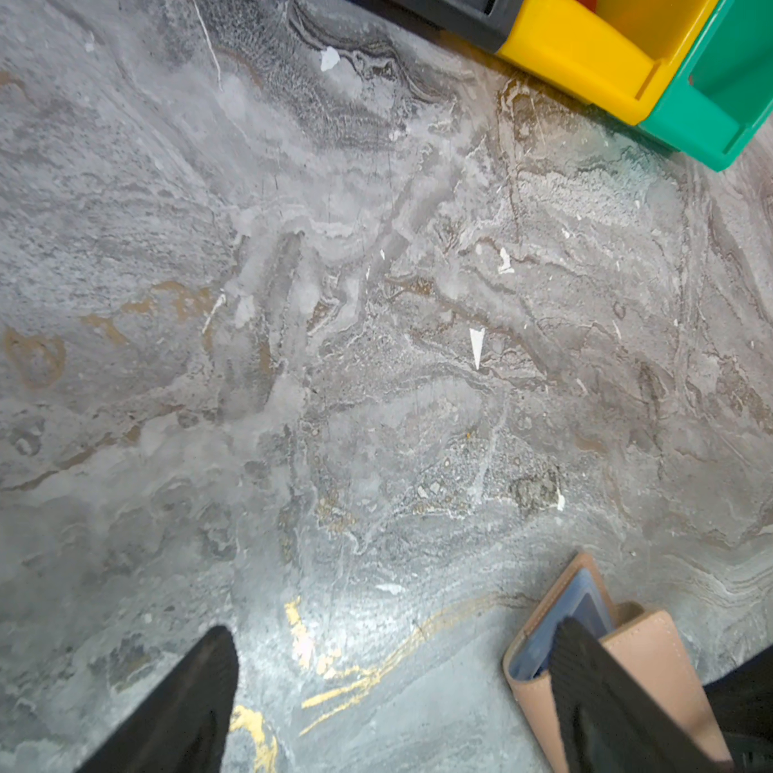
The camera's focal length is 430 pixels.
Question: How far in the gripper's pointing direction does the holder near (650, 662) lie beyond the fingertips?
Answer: Depth-wise, along the approach, the holder near (650, 662) lies in front of the fingers by 5.4 centimeters.

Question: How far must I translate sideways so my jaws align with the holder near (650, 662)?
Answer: The side-to-side move that centers the gripper on the holder near (650, 662) is 11.1 centimeters to the right.

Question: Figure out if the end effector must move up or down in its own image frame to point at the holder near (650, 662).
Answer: For the fingers to point right at the holder near (650, 662), the wrist-cam view says move down.

